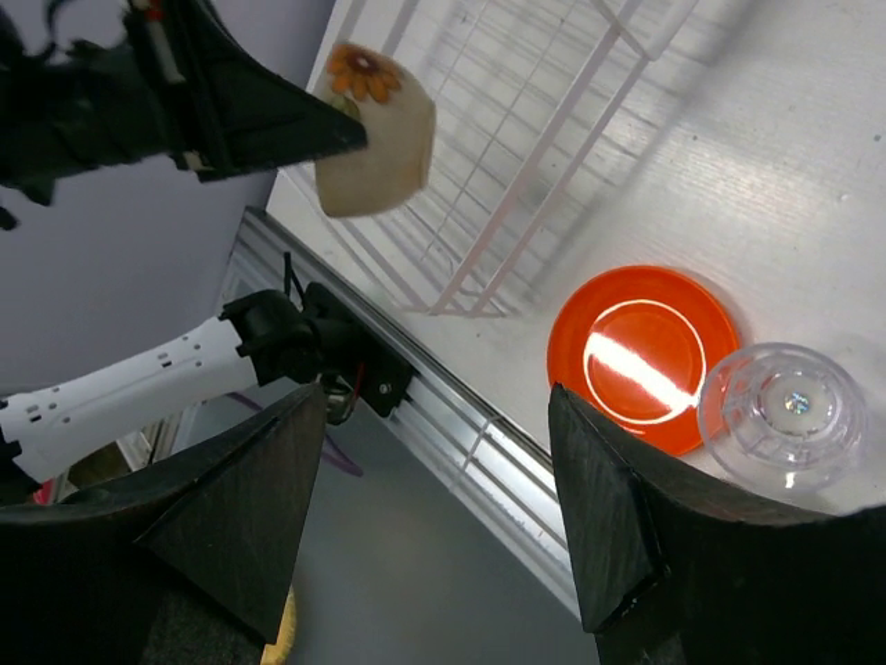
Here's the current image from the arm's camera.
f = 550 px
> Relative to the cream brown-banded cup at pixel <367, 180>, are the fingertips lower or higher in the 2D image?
lower
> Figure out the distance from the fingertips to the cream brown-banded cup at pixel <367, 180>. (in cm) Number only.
23.0
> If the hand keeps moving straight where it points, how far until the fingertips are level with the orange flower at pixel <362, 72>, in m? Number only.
0.249
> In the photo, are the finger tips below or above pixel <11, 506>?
above
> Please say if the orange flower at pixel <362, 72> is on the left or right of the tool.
left
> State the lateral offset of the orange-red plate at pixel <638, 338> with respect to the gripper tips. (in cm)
right: 15.0
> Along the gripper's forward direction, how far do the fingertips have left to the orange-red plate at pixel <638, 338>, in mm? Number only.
189
